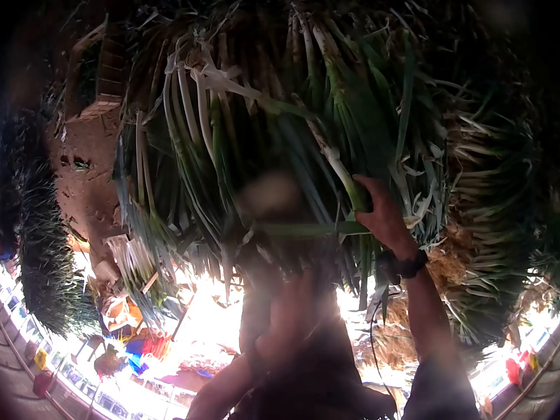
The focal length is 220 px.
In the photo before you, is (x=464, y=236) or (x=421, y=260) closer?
(x=421, y=260)

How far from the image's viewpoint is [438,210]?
57.0cm

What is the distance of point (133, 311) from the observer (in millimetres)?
1434

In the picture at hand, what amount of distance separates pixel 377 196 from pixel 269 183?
25.9cm

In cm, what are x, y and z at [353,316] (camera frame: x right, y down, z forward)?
(57.6, 83.6, 147.2)

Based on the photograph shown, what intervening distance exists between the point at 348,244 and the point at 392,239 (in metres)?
0.187

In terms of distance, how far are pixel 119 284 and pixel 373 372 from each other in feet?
6.945

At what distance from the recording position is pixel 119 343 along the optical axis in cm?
137.5

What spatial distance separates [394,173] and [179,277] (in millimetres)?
1488

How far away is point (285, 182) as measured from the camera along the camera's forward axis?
519 millimetres

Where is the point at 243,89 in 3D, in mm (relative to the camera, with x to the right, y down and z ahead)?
(-91, -295, 465)

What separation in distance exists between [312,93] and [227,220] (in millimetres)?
386

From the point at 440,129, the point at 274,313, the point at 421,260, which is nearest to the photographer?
the point at 421,260

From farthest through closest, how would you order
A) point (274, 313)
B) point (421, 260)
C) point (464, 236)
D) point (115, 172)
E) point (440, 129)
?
1. point (464, 236)
2. point (115, 172)
3. point (440, 129)
4. point (274, 313)
5. point (421, 260)

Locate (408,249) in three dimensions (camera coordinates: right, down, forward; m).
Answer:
(0.221, 0.067, 0.319)

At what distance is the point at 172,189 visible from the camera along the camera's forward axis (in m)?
0.563

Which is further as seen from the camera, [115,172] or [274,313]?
[115,172]

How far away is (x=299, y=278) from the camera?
0.371 metres

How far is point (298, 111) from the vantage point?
0.468m

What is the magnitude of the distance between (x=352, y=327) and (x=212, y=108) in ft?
5.789

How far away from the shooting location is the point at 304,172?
50.2cm

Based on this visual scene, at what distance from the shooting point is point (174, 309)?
1.119m
